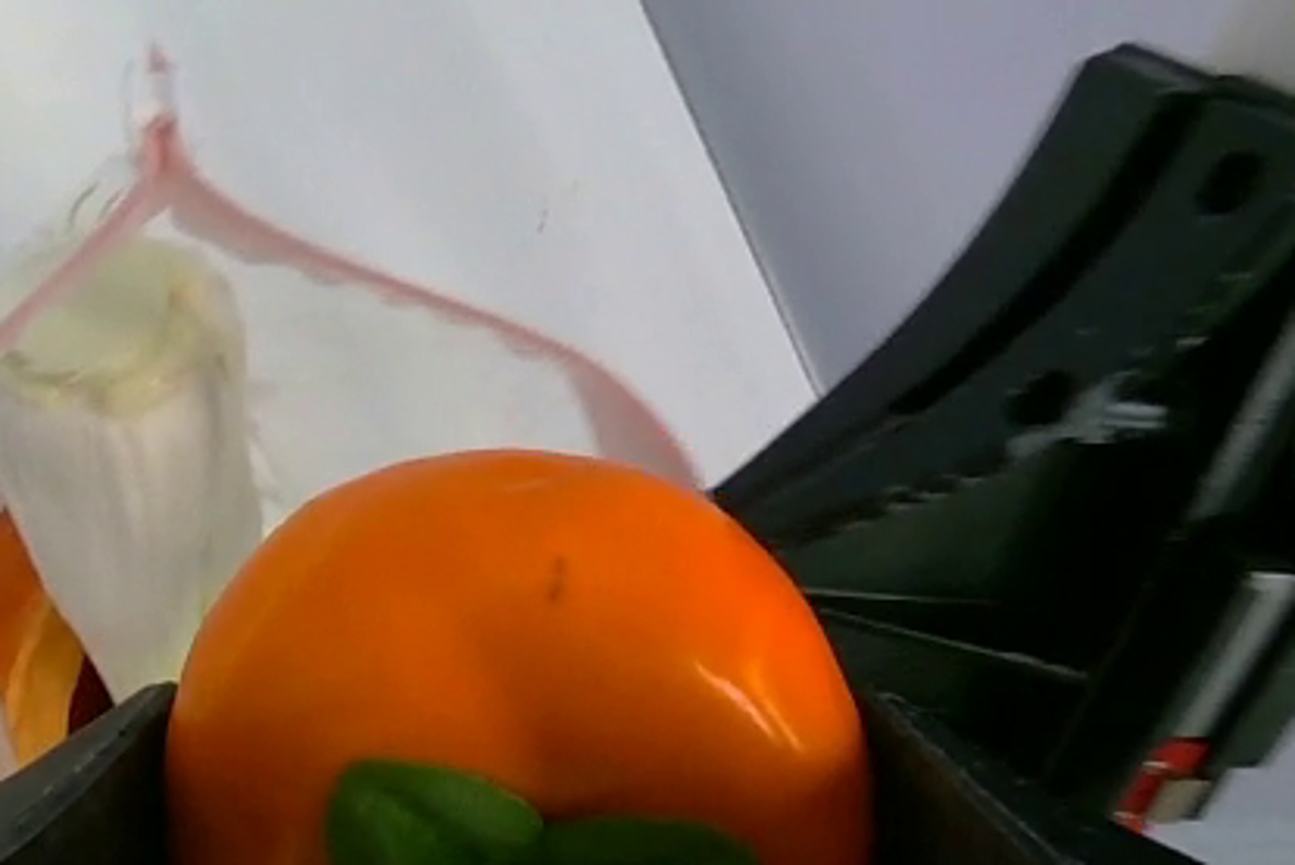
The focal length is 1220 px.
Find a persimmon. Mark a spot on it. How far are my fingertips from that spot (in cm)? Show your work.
Where the fingertips would meet: at (532, 719), depth ≈ 14.9 cm
Persimmon: at (519, 766), depth ≈ 11.3 cm
Forward = object depth - fingertip depth = 11.3 - 14.9 = -3.6 cm
Right of the fingertips ≈ -0.1 cm
Down from the fingertips ≈ 0.0 cm
Distance = √(forward² + right² + down²) = √((-3.6)² + (-0.1)² + 0.0²) = 3.6 cm
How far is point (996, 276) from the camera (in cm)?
17.3
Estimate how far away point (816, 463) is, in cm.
17.3
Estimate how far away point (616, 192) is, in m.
0.679
